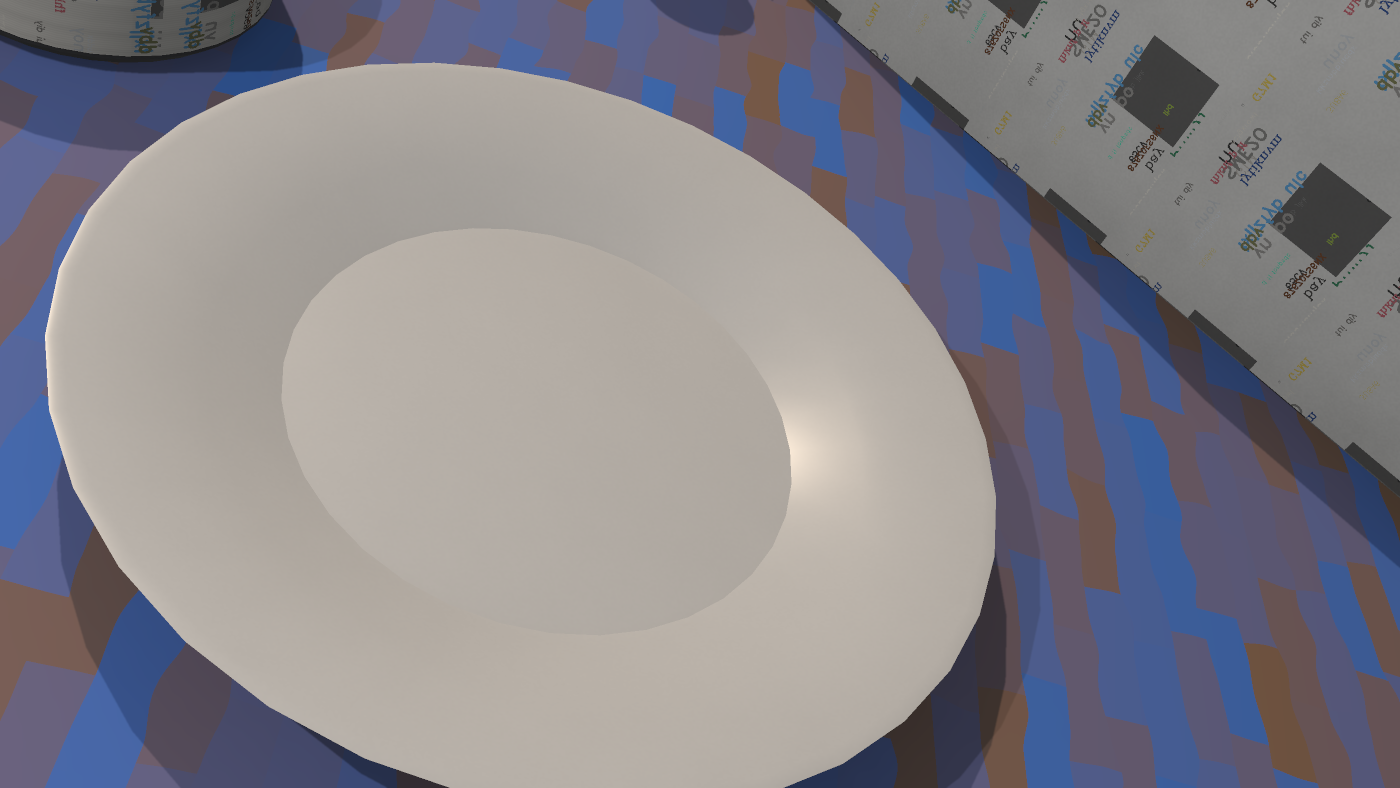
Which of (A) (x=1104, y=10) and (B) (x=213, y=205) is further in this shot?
(A) (x=1104, y=10)

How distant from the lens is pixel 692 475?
0.946 ft

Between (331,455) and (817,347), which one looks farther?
(817,347)

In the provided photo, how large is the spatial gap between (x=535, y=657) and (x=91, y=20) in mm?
179

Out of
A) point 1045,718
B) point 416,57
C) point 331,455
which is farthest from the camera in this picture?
point 416,57

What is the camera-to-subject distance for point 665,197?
1.099 ft

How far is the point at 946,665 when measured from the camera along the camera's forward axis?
25.8 centimetres

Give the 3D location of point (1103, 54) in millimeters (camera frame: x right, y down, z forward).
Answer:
(115, -97, 388)

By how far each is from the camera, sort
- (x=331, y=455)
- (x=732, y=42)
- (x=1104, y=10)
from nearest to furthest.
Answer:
(x=331, y=455)
(x=1104, y=10)
(x=732, y=42)

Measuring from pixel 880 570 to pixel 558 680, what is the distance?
0.07 m

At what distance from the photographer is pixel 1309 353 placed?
37.9cm

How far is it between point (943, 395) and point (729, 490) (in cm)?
5.8

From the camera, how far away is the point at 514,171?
0.33 metres

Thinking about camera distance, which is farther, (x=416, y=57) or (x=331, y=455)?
(x=416, y=57)

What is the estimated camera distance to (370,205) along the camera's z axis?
30.3cm

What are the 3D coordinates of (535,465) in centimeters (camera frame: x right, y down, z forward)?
(-3.3, 1.5, 27.6)

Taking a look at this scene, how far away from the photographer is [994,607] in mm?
299

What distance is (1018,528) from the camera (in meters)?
0.32

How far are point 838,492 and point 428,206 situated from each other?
0.374 feet

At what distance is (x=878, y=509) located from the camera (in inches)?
11.42

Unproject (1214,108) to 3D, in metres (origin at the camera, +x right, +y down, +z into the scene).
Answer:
(0.141, -0.078, 0.372)

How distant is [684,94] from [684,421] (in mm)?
129

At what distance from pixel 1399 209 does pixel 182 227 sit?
0.29 meters
